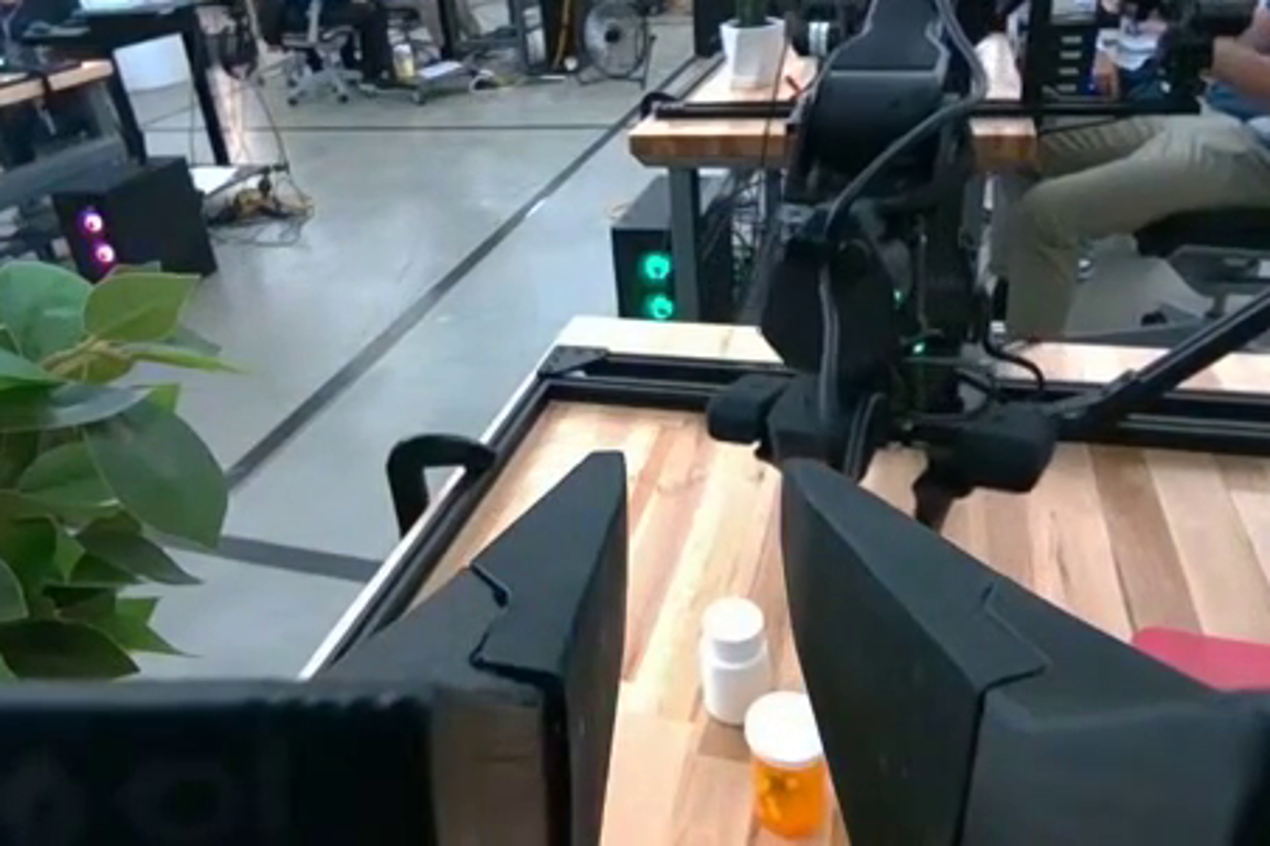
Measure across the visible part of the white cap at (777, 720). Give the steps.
Real span ≈ 4.1 cm
Edge pixels: (770, 693), (791, 768)
Span in the image = √((791 - 770)² + (768 - 693)²) = 78 px
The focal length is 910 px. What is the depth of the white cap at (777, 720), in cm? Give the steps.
Depth = focal length × real span / span in the image = 910 × 4.1 / 78 = 47.8 cm
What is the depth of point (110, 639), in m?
0.225
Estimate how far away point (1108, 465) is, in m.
0.758
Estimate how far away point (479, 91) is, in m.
6.521
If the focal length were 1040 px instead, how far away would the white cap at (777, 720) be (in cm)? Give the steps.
Depth = focal length × real span / span in the image = 1040 × 4.1 / 78 = 54.7 cm
